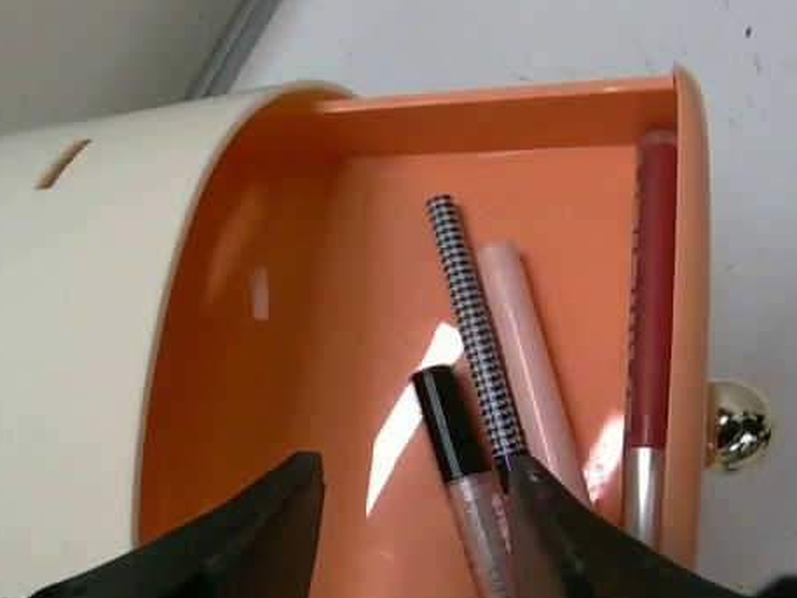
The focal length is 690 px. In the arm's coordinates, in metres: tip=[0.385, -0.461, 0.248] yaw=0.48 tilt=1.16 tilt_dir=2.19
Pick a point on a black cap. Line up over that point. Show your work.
Black cap: pixel (447, 421)
Going straight down, the gripper lands at: (464, 491)
Error right in the image ≈ -0.005 m
Error up in the image ≈ 0.019 m
Image right, in the arm's axes = (cos(yaw), sin(yaw)) = (cos(0.48), sin(0.48)) = (0.887, 0.462)
Image up, in the arm's axes = (-sin(yaw), cos(yaw)) = (-0.462, 0.887)
Move = error right * image right + error up * image up = -0.005 * (0.887, 0.462) + 0.019 * (-0.462, 0.887) = (-0.013, 0.015) m
Goal = tip + move = (0.385, -0.461) + (-0.013, 0.015) = (0.372, -0.446) m
Distance to move = sqrt((-0.013)^2 + 0.015^2) = 0.01985 m
Lined up before the move (within 0.02 m)? 0.01985 < 0.02, so yes
